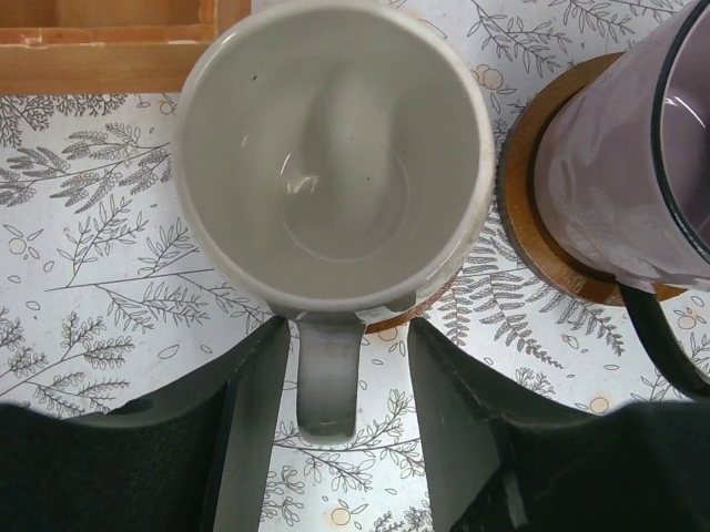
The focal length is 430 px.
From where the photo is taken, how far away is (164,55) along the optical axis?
0.158m

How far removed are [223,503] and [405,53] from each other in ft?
0.378

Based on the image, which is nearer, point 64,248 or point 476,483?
point 476,483

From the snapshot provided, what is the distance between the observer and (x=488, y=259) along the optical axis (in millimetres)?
198

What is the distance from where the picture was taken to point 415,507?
206 millimetres

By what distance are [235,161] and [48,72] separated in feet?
0.355

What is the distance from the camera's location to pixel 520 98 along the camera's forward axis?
0.194m

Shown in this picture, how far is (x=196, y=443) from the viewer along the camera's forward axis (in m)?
0.065

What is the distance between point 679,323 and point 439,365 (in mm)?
163

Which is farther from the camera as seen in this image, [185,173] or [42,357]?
[42,357]

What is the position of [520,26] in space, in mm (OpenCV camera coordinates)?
(73, -111, 192)

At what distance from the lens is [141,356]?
0.670 ft

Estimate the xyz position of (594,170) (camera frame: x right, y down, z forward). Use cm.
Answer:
(7.3, -3.1, 13.2)

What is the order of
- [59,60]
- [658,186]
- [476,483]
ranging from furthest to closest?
1. [59,60]
2. [658,186]
3. [476,483]

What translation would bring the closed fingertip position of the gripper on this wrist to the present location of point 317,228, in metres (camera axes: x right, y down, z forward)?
(-0.011, -0.035, 0.012)

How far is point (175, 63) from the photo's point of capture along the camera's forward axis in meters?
0.165

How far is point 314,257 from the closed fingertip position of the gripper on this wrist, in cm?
2.7

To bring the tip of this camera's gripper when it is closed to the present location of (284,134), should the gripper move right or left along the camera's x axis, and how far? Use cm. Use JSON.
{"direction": "left", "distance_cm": 2.1}

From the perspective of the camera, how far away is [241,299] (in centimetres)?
20.1

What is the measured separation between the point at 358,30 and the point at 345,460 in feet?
0.590

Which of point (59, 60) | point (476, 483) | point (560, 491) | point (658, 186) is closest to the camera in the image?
point (560, 491)

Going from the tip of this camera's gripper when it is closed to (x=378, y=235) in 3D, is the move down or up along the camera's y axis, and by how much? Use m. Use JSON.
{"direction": "up", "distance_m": 0.032}

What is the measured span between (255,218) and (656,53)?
11.9 cm

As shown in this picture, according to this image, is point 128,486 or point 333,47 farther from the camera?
point 333,47

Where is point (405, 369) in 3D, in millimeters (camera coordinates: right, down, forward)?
(22, 46, 202)

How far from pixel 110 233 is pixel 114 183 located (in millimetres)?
23

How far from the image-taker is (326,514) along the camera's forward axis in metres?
0.207
